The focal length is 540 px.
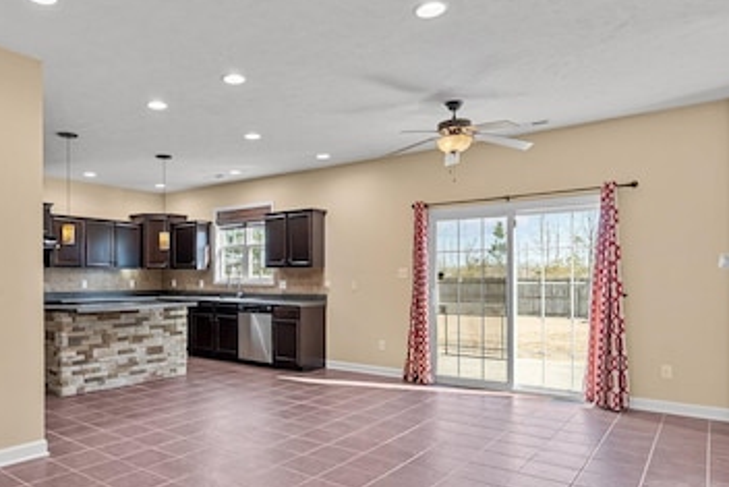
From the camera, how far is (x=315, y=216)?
297 inches

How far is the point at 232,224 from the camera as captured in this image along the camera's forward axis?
856 centimetres

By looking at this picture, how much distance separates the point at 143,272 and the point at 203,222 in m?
1.54

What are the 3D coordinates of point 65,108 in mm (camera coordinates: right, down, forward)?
(-2749, -1241, 4535)

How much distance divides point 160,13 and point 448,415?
4084 mm

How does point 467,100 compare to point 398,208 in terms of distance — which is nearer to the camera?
point 467,100

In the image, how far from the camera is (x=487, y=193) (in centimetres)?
645

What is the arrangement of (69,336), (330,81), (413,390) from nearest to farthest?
(330,81) → (69,336) → (413,390)

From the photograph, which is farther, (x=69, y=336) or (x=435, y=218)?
(x=435, y=218)

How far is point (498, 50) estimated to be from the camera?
157 inches

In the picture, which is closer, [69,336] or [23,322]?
[23,322]

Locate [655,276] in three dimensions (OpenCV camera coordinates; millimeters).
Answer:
(2606, 342, 5692)

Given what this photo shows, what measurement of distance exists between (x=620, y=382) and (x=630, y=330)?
512mm

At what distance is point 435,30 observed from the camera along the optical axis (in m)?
3.59

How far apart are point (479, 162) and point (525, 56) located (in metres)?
2.41

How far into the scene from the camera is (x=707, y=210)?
5514 mm

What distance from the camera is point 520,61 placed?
13.8ft

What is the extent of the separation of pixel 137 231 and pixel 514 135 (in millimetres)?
5958

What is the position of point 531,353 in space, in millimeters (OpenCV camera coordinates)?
(1720, 1222, 6287)

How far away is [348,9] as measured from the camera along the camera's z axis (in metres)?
3.22

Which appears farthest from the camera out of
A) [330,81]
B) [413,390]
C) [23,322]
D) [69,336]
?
[413,390]

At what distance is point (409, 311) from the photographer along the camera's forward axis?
6.85m

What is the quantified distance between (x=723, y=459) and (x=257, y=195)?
20.6 ft
